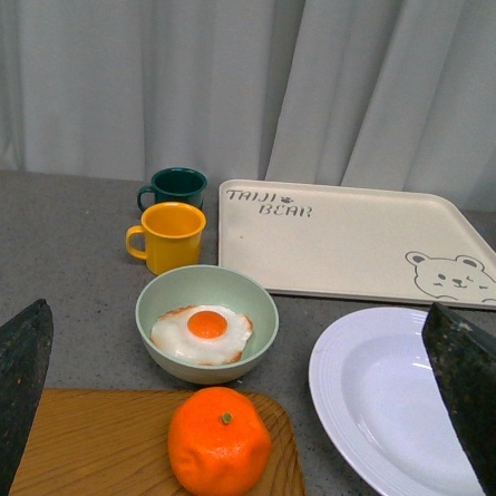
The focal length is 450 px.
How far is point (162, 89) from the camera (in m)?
0.680
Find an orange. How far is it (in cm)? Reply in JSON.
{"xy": [220, 445], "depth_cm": 29.7}
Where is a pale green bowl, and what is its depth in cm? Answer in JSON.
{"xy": [190, 284], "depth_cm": 47.3}
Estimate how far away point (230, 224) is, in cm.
65.2
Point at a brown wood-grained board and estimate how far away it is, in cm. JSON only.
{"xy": [96, 440], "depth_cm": 35.2}
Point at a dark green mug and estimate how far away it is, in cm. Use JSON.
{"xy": [183, 184], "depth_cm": 63.8}
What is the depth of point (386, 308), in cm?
47.3
